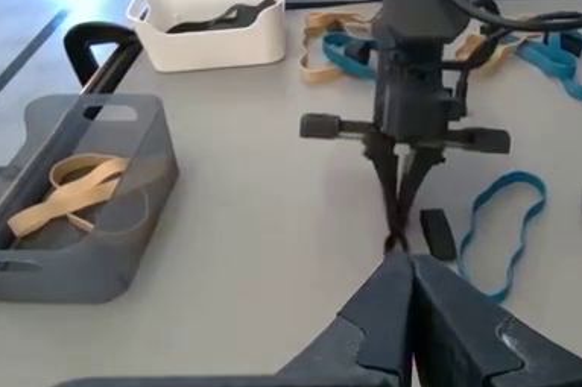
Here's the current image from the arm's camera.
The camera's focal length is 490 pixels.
Input: sideways move needed to align with the dark grey basket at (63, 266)?
(a) 0.23 m to the left
(b) 0.23 m to the right
Output: (a)
Input: What distance is the dark grey basket from the camera at?
(a) 0.36 m
(b) 0.25 m
Output: (a)
